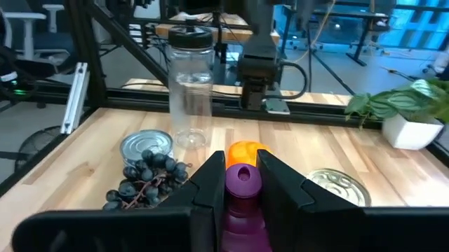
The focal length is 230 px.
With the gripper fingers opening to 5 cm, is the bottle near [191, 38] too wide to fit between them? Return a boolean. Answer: True
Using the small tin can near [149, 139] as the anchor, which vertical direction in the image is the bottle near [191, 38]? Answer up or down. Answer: Up.
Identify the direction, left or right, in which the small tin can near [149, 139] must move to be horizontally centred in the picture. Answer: Right.
